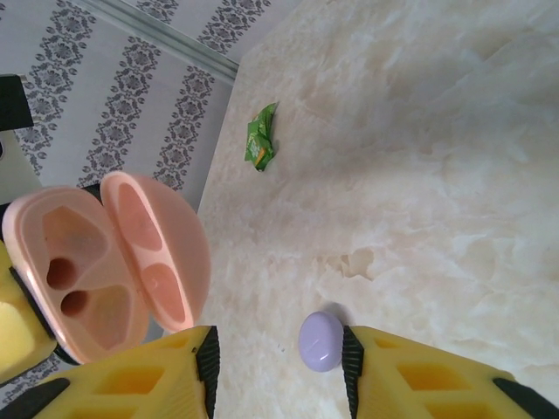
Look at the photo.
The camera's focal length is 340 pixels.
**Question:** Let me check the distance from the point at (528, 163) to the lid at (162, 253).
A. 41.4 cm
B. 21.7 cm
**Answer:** B

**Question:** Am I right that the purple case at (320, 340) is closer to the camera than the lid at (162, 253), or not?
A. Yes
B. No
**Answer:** B

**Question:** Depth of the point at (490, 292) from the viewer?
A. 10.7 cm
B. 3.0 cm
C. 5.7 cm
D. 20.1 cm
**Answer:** D

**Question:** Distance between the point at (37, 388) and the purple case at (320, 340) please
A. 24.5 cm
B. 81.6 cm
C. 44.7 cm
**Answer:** A

